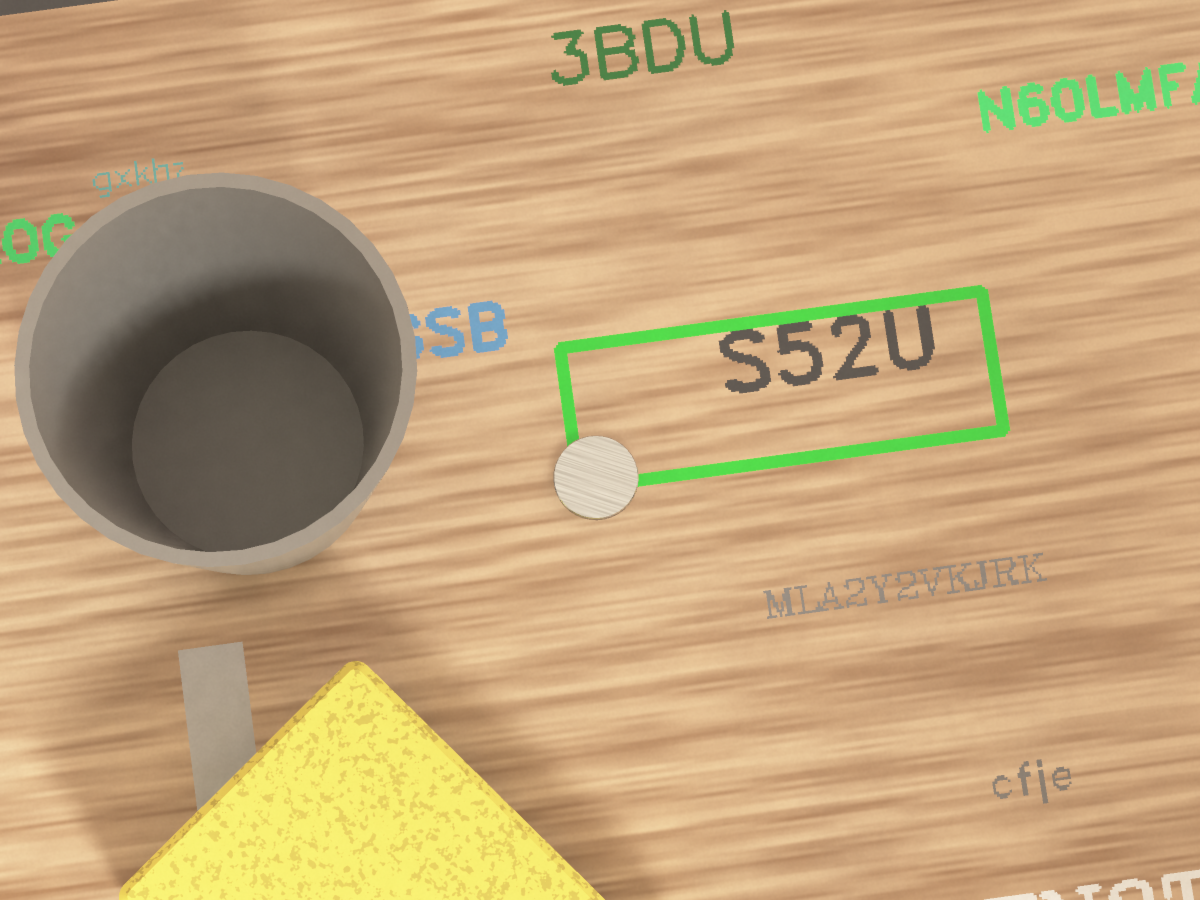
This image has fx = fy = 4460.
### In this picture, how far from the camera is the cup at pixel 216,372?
97.6 cm

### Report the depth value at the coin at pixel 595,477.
97.4 cm

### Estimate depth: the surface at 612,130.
99.1 cm

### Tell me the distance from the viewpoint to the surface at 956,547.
97.3 cm

